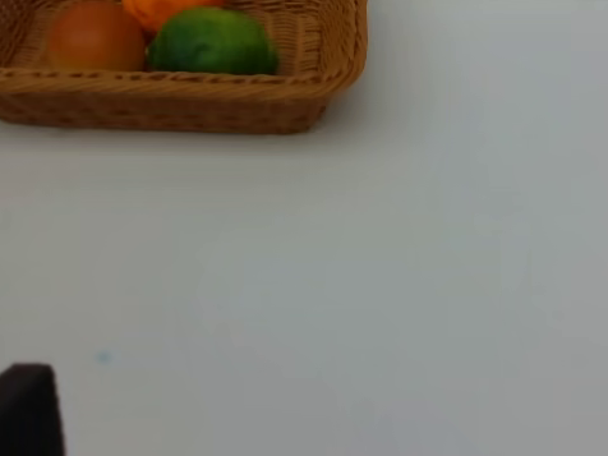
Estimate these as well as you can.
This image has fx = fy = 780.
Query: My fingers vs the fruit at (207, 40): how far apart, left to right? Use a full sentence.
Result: The sideways correction needed to align the end effector with the fruit at (207, 40) is 7.0 cm to the left.
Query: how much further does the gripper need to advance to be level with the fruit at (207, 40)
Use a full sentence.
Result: Looking down the gripper's axis, the fingertips are behind the fruit at (207, 40) by 41.8 cm.
